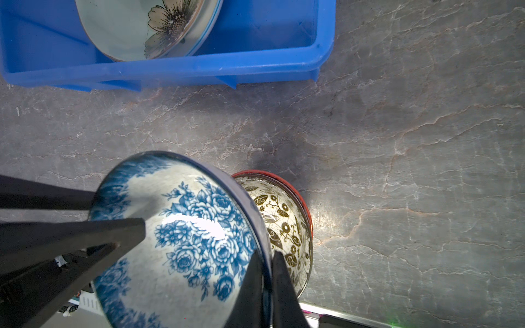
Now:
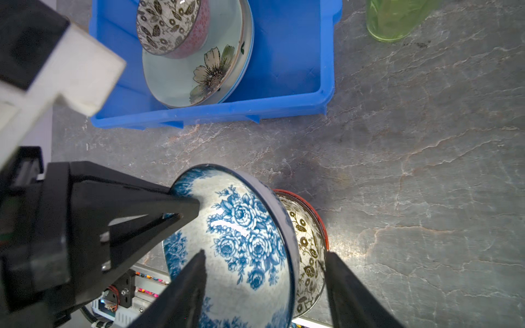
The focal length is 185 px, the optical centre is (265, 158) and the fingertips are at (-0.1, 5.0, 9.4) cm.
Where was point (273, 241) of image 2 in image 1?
[239, 239]
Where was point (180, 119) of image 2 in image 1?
[129, 78]
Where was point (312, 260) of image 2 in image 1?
[294, 248]
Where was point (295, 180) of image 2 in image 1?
[278, 157]
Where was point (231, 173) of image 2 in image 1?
[187, 162]
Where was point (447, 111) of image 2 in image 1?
[452, 83]
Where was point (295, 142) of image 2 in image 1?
[279, 113]
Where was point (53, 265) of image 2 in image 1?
out of view
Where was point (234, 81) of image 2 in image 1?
[202, 30]
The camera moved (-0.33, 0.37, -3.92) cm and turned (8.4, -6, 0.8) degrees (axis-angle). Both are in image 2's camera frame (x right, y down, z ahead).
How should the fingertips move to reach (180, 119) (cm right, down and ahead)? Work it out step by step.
In image 1: (129, 78)
Lens distortion: small
With the camera's turn undone = (129, 78) rotated by (-8.4, 6, -0.8) degrees = (161, 114)
Disparity in x = 161 - 180 = -19 px
Pixels from centre = 161 - 265 = -104 px
Depth = (focal length × move right - pixels from centre × move ahead) / disparity = (185 × (-0.33) - (-104) × (-3.92)) / (-19) = (-61.05 - 407.68) / (-19) = -468.73 / (-19) = 24.7 cm
Right of the camera ≈ -11.3 cm
Down from the camera ≈ -4.8 cm
From the fingertips = (right, down, depth) - fingertips = (-11.3, -4.8, 24.7) - (-0.1, 5.0, 9.4) = (-11.2, -9.8, 15.3) cm
Would the fingertips close on that exact spot? no
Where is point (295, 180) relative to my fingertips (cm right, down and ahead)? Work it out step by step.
In image 1: (278, 157)
Lens distortion: small
With the camera's turn undone = (278, 157) rotated by (-8.4, 6, -0.8) degrees = (298, 184)
Disparity in y = 184 - 180 = 4 px, too small to triangulate
Estimated depth ≈ 27.8 cm
Right of the camera ≈ 4.6 cm
Down from the camera ≈ 3.1 cm
From the fingertips = (right, down, depth) - fingertips = (4.6, 3.1, 27.8) - (-0.1, 5.0, 9.4) = (4.7, -1.9, 18.4) cm
Would the fingertips close on that exact spot? no
